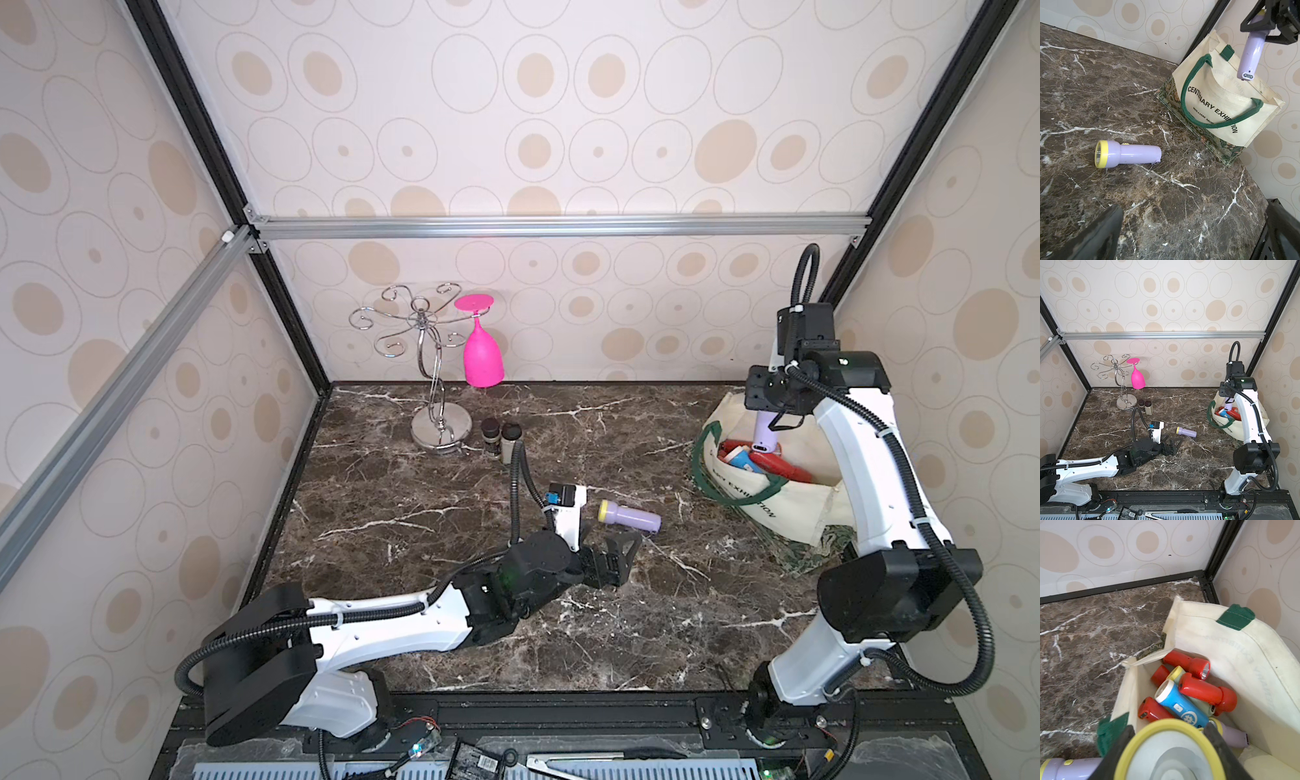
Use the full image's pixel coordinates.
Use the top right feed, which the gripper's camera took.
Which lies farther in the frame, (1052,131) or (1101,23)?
(1101,23)

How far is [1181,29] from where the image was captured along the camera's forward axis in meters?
0.635

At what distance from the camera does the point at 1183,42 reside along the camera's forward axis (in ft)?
2.266

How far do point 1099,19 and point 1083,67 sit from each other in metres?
0.203

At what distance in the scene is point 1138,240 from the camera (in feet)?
0.818

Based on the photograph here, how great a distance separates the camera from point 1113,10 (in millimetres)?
499

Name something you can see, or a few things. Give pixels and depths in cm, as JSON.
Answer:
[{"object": "lilac flashlight", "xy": [1252, 51], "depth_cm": 26.2}]

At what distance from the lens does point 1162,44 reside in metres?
0.655

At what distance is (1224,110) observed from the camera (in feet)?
1.063

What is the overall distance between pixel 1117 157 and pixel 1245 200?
1.290 ft

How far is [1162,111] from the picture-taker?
1.530ft

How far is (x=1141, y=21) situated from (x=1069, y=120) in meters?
0.437

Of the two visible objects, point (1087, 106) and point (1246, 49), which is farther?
point (1087, 106)

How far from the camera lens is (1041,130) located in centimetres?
28.1

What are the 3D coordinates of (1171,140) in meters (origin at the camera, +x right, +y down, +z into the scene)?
(0.008, 0.028, 0.413)

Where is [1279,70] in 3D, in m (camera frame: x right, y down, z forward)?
(0.394, -0.202, 0.464)

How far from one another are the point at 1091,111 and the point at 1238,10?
64.6 centimetres

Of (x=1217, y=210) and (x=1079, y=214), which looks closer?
(x=1079, y=214)
